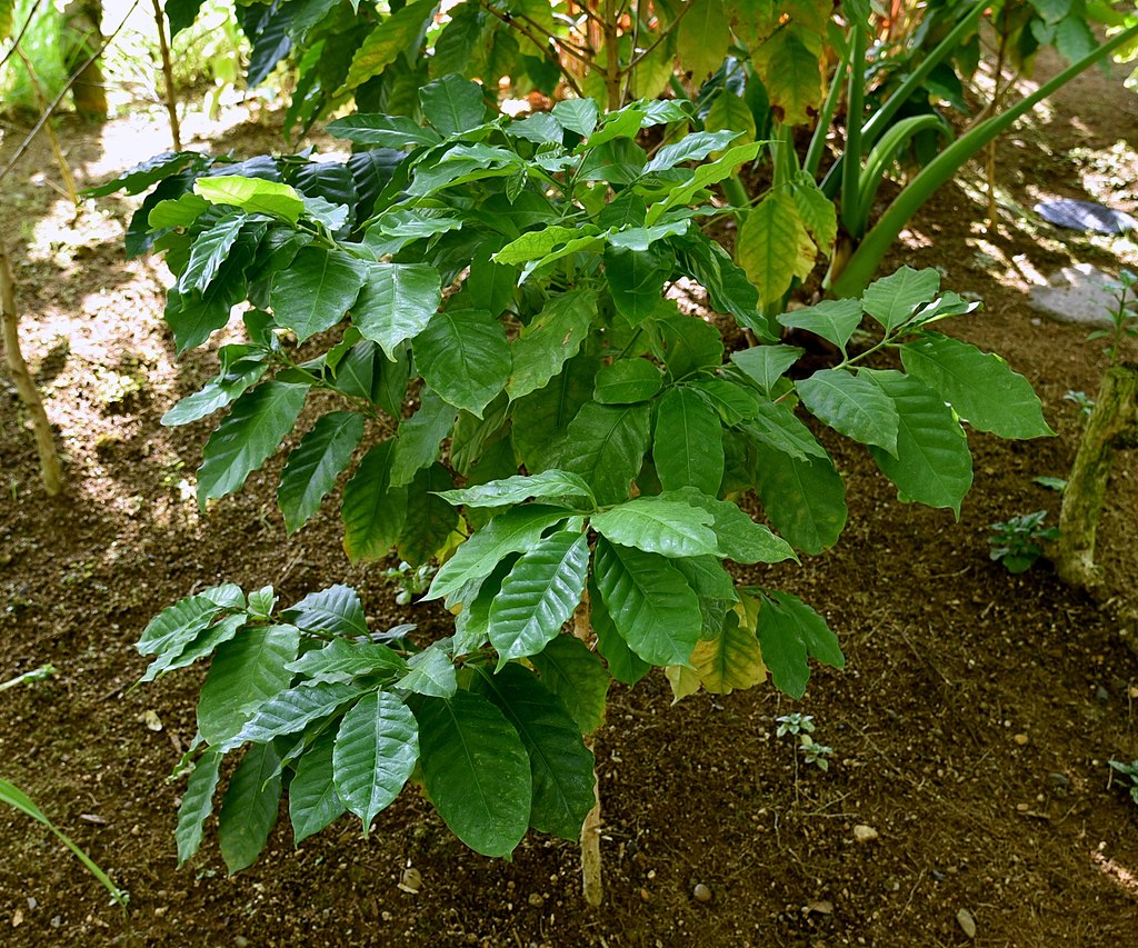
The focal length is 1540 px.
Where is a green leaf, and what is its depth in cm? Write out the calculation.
Position in the image: (548, 750)
Opposite edges: (511, 664), (579, 837)
Span in pixels = sqrt((579 - 511)**2 + (837 - 664)**2) = 186 px
Actual span ~ 15.5 cm
Distance = focal length * actual span / span in pixels = 1540 * 15.5 / 186 = 128.3 cm
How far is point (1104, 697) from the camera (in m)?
1.977
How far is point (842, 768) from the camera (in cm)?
185.9
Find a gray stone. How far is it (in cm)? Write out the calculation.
Position in the image: (1077, 296)
Opposite edges: (1028, 295), (1117, 298)
Span in pixels = sqrt((1117 - 1028)**2 + (298 - 295)**2) = 89 px
Actual span ~ 15.8 cm
Distance = focal length * actual span / span in pixels = 1540 * 15.8 / 89 = 273.4 cm
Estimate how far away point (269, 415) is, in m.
1.351
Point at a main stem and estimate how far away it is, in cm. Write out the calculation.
Position in the image: (594, 814)
Opposite edges: (586, 590), (594, 907)
Span in pixels = sqrt((594 - 586)**2 + (907 - 590)**2) = 317 px
Actual span ~ 33.2 cm
Distance = focal length * actual span / span in pixels = 1540 * 33.2 / 317 = 161.3 cm
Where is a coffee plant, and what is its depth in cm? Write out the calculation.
Position in the image: (518, 452)
Opposite edges: (142, 650), (935, 275)
Span in pixels = sqrt((935 - 142)**2 + (650 - 275)**2) = 877 px
Actual span ~ 72.2 cm
Distance = focal length * actual span / span in pixels = 1540 * 72.2 / 877 = 126.8 cm
